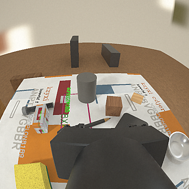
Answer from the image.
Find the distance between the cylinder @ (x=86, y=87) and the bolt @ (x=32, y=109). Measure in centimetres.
15.6cm.
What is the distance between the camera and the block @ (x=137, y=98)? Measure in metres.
0.292m.
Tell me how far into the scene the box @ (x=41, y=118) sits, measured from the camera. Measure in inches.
7.7in.
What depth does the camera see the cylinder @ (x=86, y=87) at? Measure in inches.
10.0in.
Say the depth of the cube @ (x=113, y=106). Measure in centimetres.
23.4cm.
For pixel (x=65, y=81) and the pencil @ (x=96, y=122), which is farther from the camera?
Pixel (x=65, y=81).
